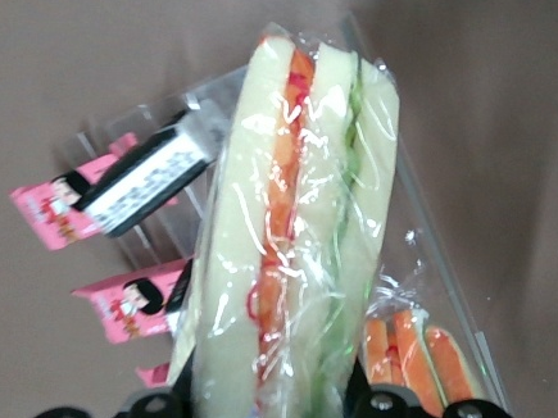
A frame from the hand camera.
Q1. How long would a straight line from the surface at (236, 203) to the surface at (137, 414) be?
Options: 5 centimetres | 11 centimetres
A1. 5 centimetres

Q2. does the surface at (371, 12) exceed 20 centimetres in distance from the camera
Options: Yes | No
A2. Yes

Q3. The surface at (236, 203) vs the surface at (58, 344), which is nearer the lens?
Options: the surface at (236, 203) | the surface at (58, 344)
A3. the surface at (236, 203)

Q4. distance camera the surface at (468, 263)
Options: 11 centimetres | 21 centimetres | 40 centimetres | 77 centimetres
A4. 40 centimetres

Q5. What's the z-distance of the surface at (137, 414) from the camera?
Options: 7 centimetres | 11 centimetres | 5 centimetres | 16 centimetres
A5. 11 centimetres

Q6. Tell me the distance from the viewpoint to the surface at (317, 278).
Options: 13 centimetres | 50 centimetres | 20 centimetres | 31 centimetres
A6. 13 centimetres

Q7. how far away is the surface at (173, 298) from the camera in this shot
Options: 29 centimetres | 18 centimetres
A7. 29 centimetres

